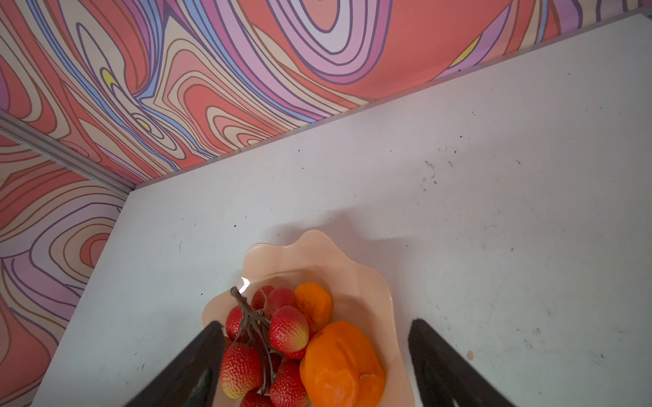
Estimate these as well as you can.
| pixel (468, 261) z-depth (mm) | 265 |
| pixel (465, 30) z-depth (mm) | 369 |
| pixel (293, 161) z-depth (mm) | 464 |
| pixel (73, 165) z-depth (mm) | 626 |
